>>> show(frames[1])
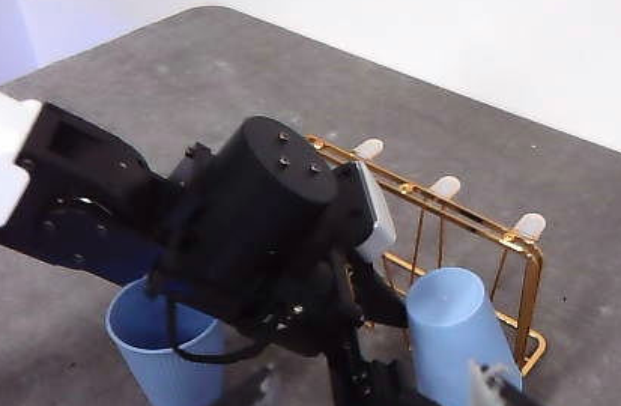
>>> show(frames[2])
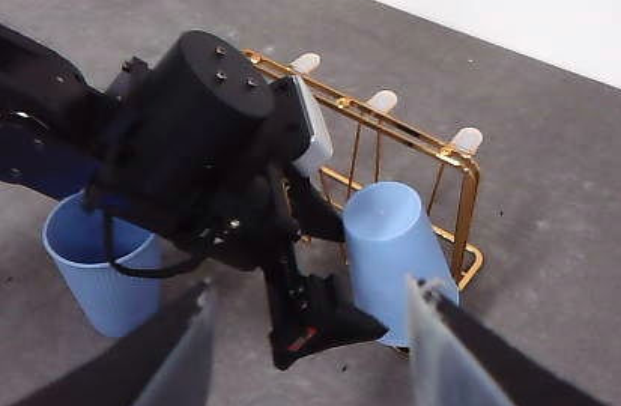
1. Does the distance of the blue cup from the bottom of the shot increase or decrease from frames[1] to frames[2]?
increase
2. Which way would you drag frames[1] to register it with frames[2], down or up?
up
